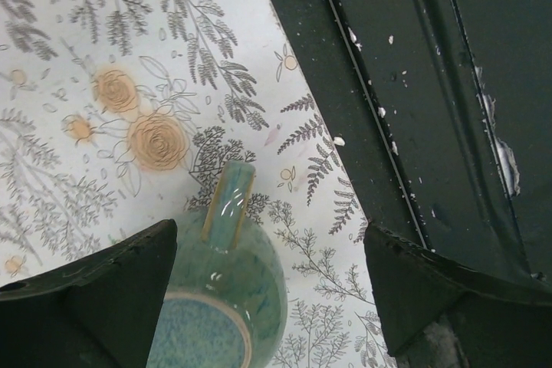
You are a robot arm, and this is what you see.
Answer true or false: the black base rail at (437, 138) is to the left of the mug at (234, 268). -> false
If this image were projected onto a thin screen and watched from in front of the screen, would the mug at (234, 268) appear to the right or left of the black base rail at (437, 138)? -> left
